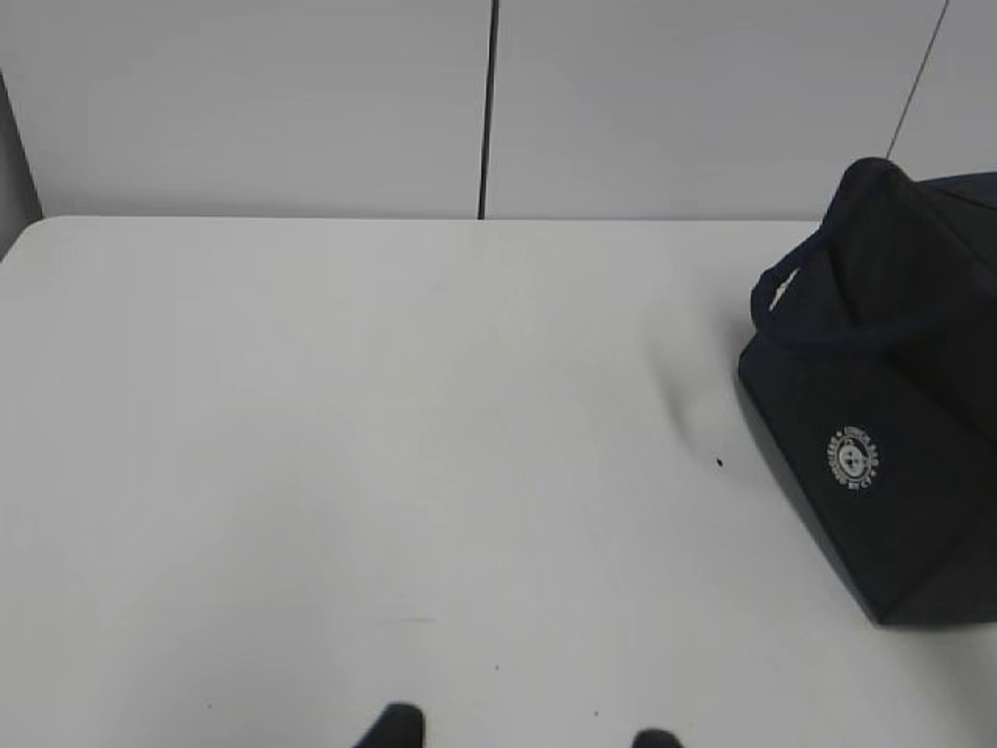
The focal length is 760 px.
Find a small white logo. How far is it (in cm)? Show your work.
Position in the image: (852, 455)
Edges: (832, 437), (873, 477)
Size in the image = √((873 − 832)² + (477 − 437)²) = 57 px
True size ≈ 3.2 cm
Depth = focal length × true size ÷ size in the image = 760 × 3.2 ÷ 57 = 42.7 cm
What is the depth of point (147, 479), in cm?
45.7
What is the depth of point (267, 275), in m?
0.59
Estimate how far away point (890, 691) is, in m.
0.39
